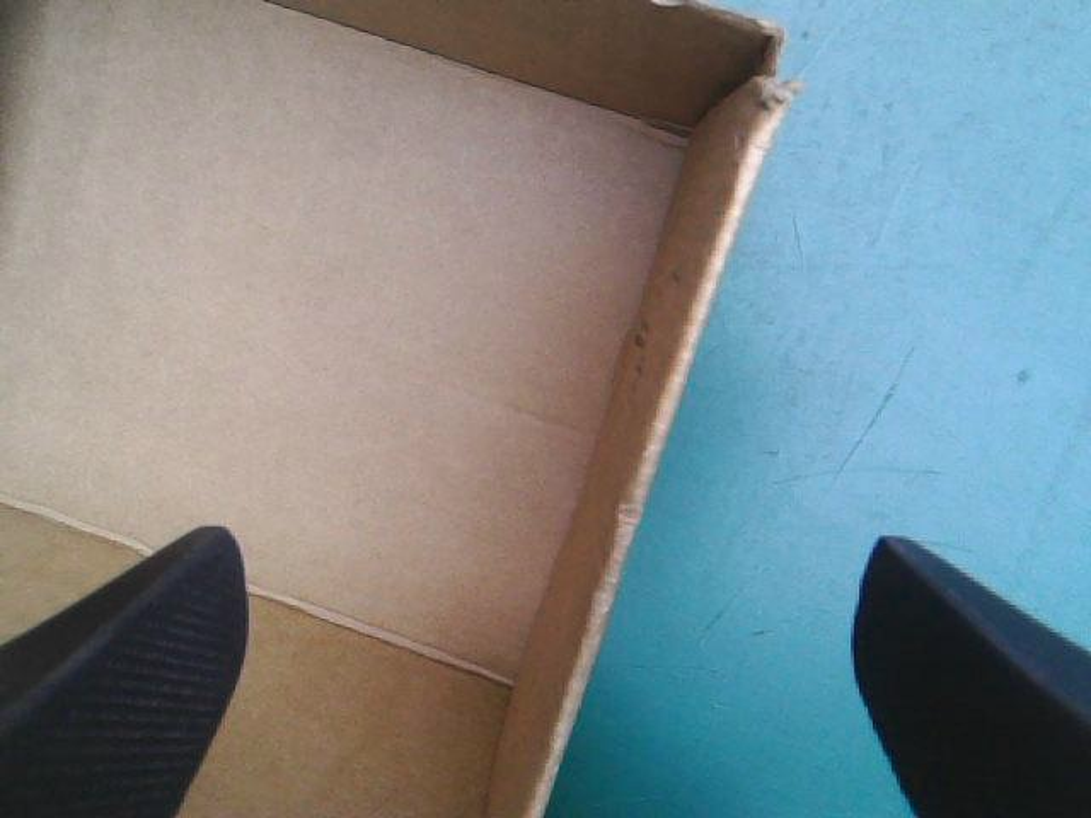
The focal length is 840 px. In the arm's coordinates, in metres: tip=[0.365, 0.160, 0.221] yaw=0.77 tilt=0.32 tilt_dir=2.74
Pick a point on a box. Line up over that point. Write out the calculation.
Box: pixel (362, 268)
Where the gripper would land: (597, 462)
Offset right in the image: about -0.074 m
Offset up in the image: about 0.053 m
Image right, in the arm's axes = (cos(yaw), sin(yaw)) = (cos(0.77), sin(0.77)) = (0.718, 0.696)
Image up, in the arm's axes = (-sin(yaw), cos(yaw)) = (-0.696, 0.718)
Move = offset right * image right + offset up * image up = -0.074 * (0.718, 0.696) + 0.053 * (-0.696, 0.718) = (-0.090, -0.013) m
Target = tip + move = (0.365, 0.160) + (-0.090, -0.013) = (0.275, 0.147) m
Distance to move = sqrt((-0.090)^2 + (-0.013)^2) = 0.091 m
Already lined up (within 0.02 m)? 0.091 >= 0.02, so no
